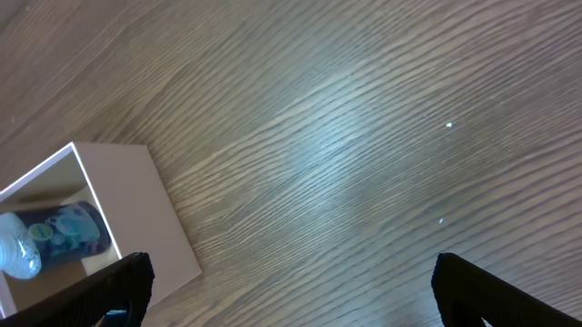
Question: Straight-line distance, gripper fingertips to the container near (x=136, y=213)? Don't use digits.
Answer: Twenty-nine centimetres

